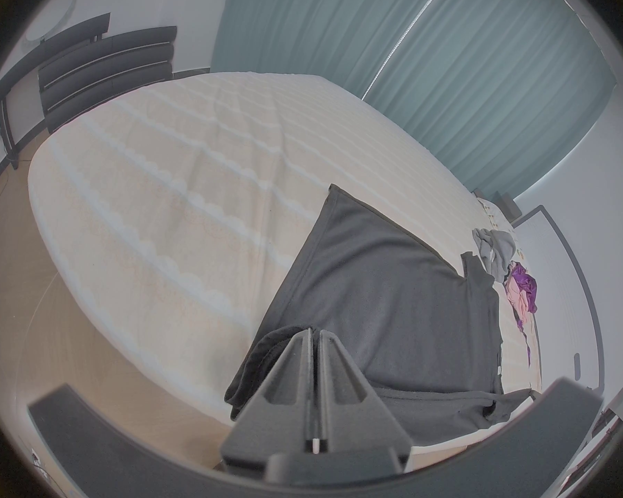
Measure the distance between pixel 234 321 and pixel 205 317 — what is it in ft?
0.083

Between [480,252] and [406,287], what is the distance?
52.6 cm

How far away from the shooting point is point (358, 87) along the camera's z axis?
3.538ft

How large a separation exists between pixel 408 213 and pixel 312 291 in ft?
1.004

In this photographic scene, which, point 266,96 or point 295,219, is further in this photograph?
point 266,96

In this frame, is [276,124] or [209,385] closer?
[209,385]

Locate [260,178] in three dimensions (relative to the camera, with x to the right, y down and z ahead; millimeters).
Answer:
(-71, -97, 234)

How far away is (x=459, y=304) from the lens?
276mm

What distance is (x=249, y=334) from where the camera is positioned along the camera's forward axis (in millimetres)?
145

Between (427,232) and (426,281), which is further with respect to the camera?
(427,232)

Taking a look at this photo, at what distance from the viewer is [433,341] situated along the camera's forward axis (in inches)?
8.23

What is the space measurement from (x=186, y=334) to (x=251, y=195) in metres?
0.167

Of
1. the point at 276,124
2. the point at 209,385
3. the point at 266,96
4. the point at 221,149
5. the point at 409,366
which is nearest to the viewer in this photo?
the point at 209,385

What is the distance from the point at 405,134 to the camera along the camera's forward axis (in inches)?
35.15

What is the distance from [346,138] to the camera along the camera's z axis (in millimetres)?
426

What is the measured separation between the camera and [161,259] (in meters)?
0.139

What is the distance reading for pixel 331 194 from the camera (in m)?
0.274

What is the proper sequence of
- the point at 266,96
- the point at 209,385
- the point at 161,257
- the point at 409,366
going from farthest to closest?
1. the point at 266,96
2. the point at 409,366
3. the point at 161,257
4. the point at 209,385

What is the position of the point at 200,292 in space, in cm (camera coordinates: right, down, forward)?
(-9.9, 3.9, 14.4)

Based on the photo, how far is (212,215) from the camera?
0.594ft

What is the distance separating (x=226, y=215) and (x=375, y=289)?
200 millimetres

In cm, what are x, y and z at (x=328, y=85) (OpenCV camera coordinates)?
(9.5, -94.8, 80.6)

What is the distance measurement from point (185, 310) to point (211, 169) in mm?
177
